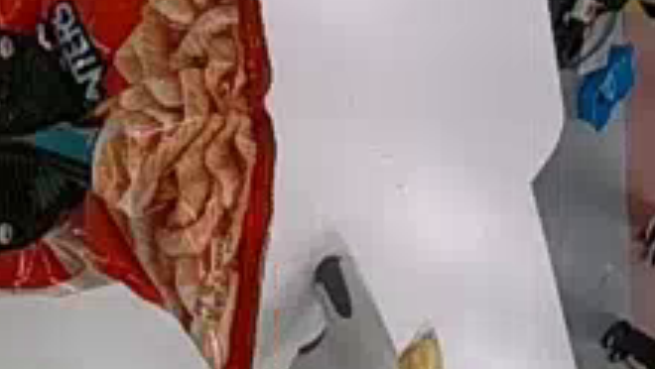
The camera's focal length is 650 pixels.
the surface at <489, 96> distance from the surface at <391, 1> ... 17 cm
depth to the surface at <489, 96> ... 56 cm
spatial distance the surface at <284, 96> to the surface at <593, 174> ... 299 cm
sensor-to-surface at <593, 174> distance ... 310 cm
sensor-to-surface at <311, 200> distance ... 44 cm
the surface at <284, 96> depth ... 39 cm
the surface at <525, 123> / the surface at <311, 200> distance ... 28 cm
